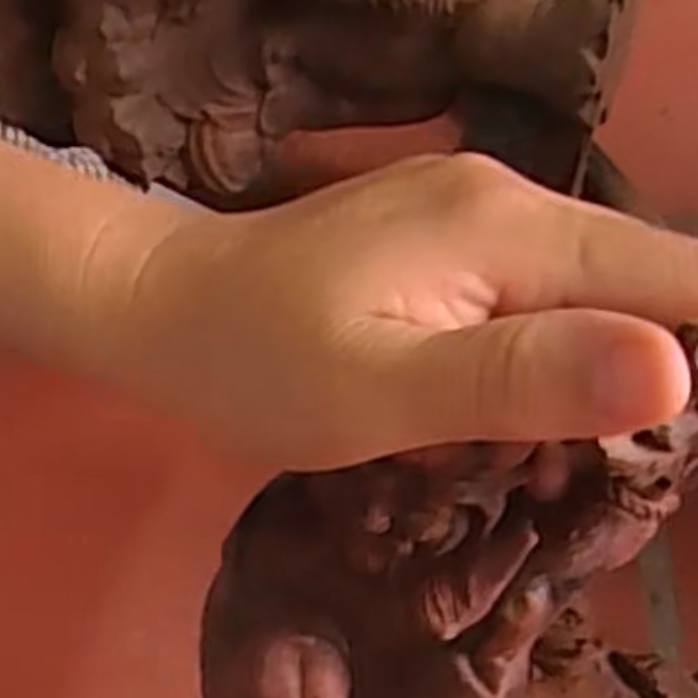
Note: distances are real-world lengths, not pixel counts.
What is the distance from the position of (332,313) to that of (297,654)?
0.372 ft

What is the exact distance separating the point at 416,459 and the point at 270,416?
3.7 cm

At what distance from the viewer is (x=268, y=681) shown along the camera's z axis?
273 millimetres

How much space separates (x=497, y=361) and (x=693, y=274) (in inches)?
1.76

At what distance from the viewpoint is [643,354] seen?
0.178 meters

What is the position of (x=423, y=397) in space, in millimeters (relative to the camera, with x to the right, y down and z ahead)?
(13, 9, 194)

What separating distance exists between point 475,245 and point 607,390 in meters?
0.041

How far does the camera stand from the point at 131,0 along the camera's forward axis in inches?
27.87

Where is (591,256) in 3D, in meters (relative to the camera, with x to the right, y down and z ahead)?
(0.044, -0.016, 0.211)

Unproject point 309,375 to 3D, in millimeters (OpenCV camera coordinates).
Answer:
(-7, 5, 204)

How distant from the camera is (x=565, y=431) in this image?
0.620ft

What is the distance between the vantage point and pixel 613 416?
0.603 feet

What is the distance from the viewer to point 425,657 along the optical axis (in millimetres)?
279

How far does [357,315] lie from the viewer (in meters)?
0.202

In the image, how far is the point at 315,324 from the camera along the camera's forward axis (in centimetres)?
20.1

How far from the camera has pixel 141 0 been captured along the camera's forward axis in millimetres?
708
